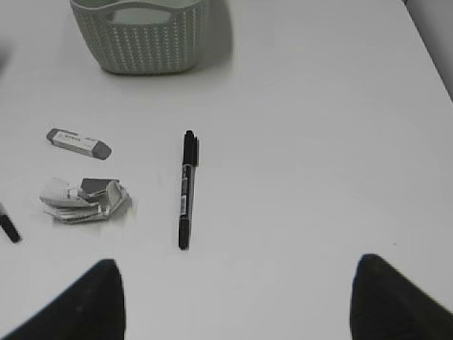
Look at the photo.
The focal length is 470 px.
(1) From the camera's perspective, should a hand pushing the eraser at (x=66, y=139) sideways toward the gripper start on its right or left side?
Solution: left
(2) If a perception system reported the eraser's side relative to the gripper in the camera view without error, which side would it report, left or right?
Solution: left
